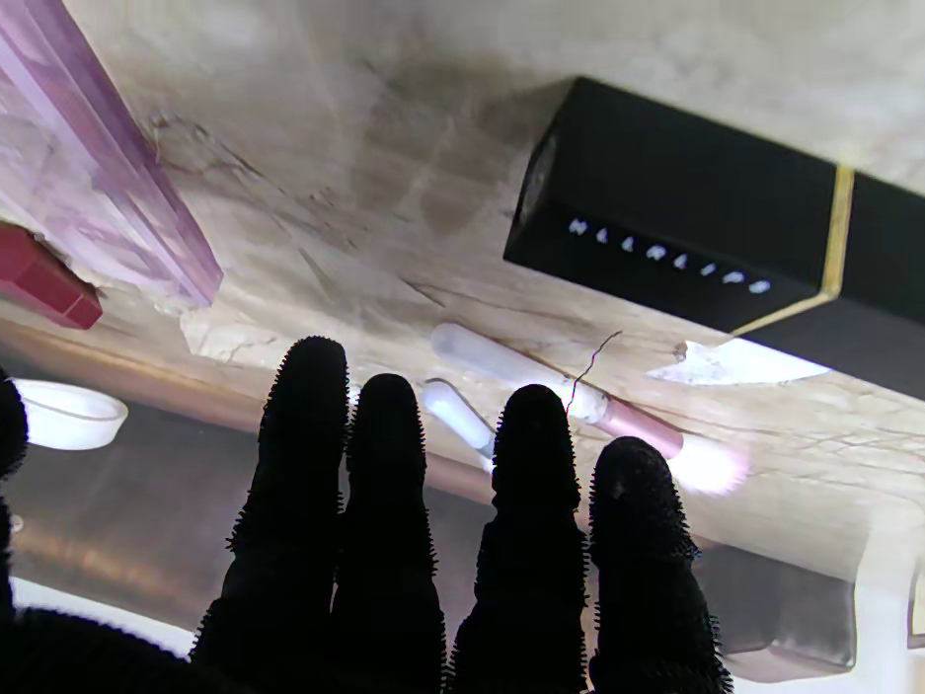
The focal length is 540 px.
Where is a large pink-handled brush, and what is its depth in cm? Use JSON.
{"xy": [707, 462], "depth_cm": 19.9}
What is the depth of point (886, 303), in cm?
6.5
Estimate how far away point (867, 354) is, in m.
0.075
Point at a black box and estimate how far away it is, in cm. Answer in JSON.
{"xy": [681, 215], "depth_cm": 6.5}
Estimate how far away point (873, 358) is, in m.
0.075
